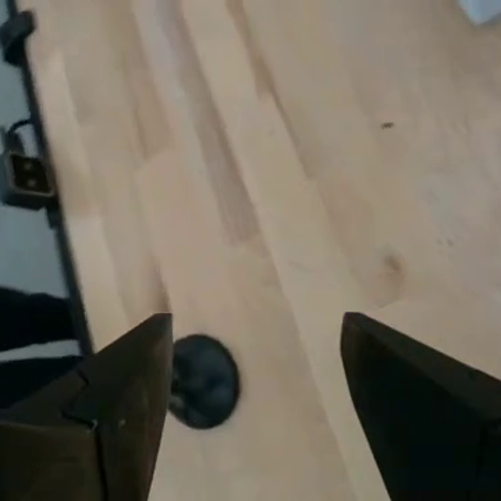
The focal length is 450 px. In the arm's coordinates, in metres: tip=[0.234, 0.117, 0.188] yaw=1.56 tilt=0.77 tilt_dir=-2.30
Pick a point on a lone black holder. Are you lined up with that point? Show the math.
Lone black holder: at (206, 379)
Going straight down, the gripper lands at: (421, 315)
Offset right in the picture: about -0.141 m
Offset up in the picture: about -0.046 m
Picture right, in the arm's axes = (cos(yaw), sin(yaw)) = (cos(1.56), sin(1.56)) = (0.011, 1.000)
Picture up, in the arm's axes = (-sin(yaw), cos(yaw)) = (-1.000, 0.011)
Move = offset right * picture right + offset up * picture up = -0.141 * (0.011, 1.000) + (-0.046) * (-1.000, 0.011) = (0.044, -0.142) m
Target = tip + move = (0.234, 0.117) + (0.044, -0.142) = (0.278, -0.025) m
Distance to move = sqrt(0.044^2 + (-0.142)^2) = 0.149 m
Lined up (within 0.02 m)? 0.149 >= 0.02, so no
